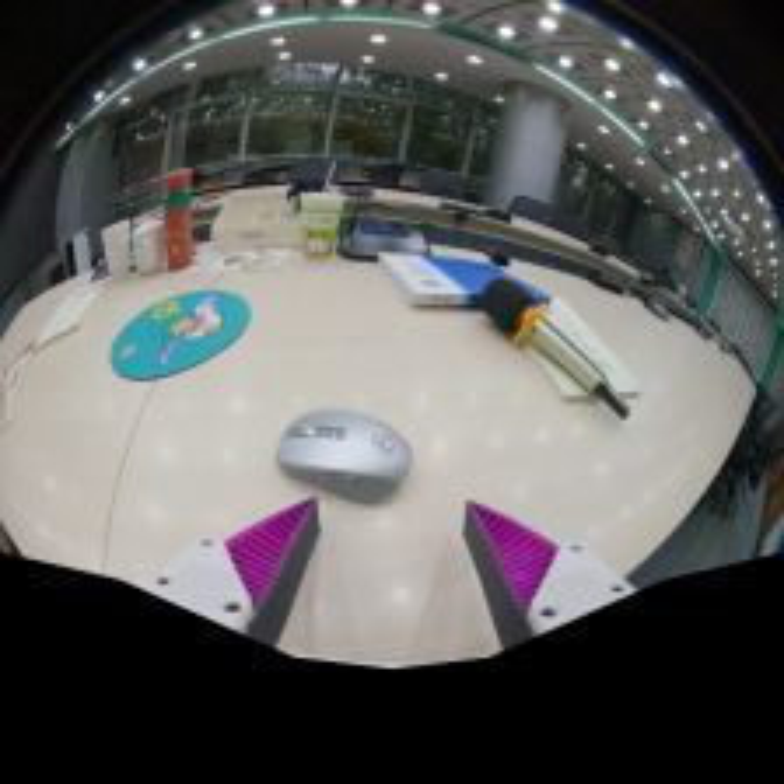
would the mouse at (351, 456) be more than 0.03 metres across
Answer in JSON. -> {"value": true}
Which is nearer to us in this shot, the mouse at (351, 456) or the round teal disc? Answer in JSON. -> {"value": "mouse"}
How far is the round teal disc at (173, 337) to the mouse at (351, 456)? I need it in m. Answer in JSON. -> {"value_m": 0.299}
